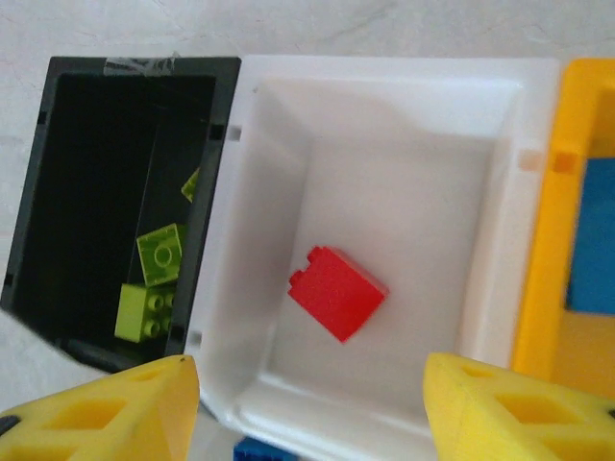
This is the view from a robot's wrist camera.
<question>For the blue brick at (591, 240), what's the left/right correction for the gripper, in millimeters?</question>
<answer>Right by 115 mm.</answer>
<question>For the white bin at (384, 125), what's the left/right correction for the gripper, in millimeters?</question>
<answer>Right by 39 mm.</answer>
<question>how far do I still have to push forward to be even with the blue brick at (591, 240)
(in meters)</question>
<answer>0.067 m.</answer>
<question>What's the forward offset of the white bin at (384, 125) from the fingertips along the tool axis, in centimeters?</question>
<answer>12.4 cm.</answer>
